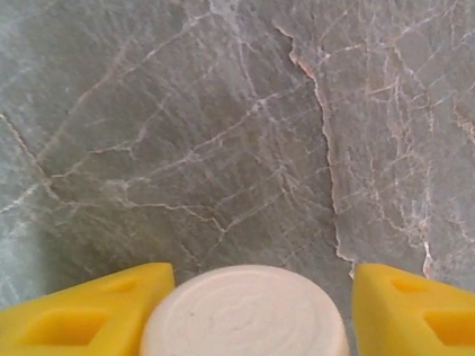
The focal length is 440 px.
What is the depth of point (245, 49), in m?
0.085
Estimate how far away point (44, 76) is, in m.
0.076
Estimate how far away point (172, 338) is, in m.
0.063
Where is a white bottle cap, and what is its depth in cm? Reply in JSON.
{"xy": [243, 327], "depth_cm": 6.6}
